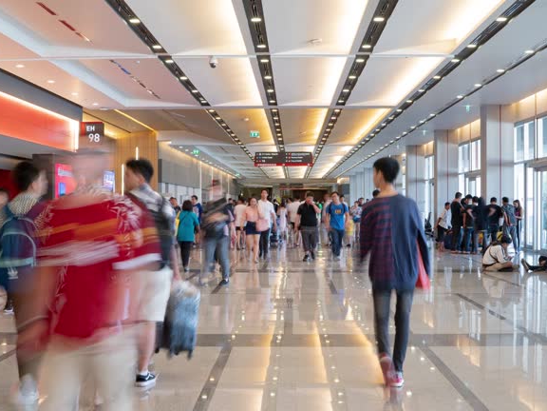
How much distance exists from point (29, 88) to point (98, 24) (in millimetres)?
5038

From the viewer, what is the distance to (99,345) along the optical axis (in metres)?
2.21

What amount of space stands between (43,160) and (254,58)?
6.38 m

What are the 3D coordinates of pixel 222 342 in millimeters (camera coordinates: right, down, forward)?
(-475, 1283, 5705)

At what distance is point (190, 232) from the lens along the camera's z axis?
1077cm

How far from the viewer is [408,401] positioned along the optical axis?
4.03 metres

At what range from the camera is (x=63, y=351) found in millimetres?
2209

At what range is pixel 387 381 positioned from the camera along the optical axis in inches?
172

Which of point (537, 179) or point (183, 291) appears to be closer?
point (183, 291)

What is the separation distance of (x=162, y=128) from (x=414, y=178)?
1324 cm

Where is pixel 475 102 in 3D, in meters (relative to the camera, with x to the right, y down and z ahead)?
(5.62, -2.87, 16.96)

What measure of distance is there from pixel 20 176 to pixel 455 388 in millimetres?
3406

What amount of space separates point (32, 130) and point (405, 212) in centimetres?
1190

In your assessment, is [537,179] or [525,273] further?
[537,179]

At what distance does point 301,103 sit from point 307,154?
448 inches

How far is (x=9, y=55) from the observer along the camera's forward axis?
10.9m

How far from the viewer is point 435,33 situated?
10487 millimetres

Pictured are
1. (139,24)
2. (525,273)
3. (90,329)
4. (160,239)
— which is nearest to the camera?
(90,329)

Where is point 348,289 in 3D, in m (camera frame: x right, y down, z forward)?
(1.13, 1.28, 9.26)

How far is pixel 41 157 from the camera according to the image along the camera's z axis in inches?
581

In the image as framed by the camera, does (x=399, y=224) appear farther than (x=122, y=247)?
Yes

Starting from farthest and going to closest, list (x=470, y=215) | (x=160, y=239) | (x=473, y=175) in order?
(x=473, y=175) > (x=470, y=215) > (x=160, y=239)

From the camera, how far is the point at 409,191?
99.2 feet
